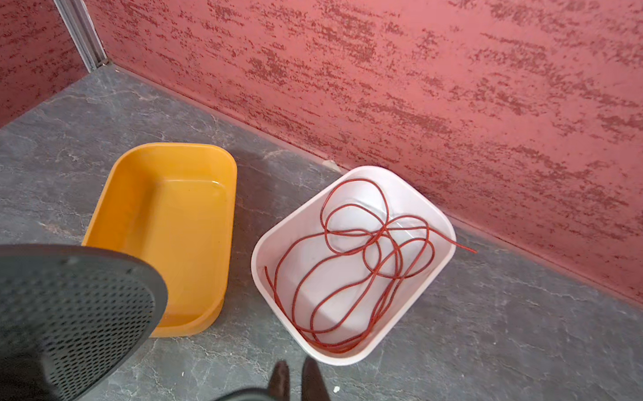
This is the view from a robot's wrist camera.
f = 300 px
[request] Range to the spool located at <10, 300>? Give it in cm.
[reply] 8.3 centimetres
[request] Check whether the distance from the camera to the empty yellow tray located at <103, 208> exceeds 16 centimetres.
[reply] Yes
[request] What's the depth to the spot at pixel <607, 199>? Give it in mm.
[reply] 394 millimetres
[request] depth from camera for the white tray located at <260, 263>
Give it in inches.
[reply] 13.4 inches
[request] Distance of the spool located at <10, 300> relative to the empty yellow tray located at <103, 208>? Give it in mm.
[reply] 305 millimetres
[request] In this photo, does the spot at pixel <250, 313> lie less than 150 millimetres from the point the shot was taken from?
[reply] No
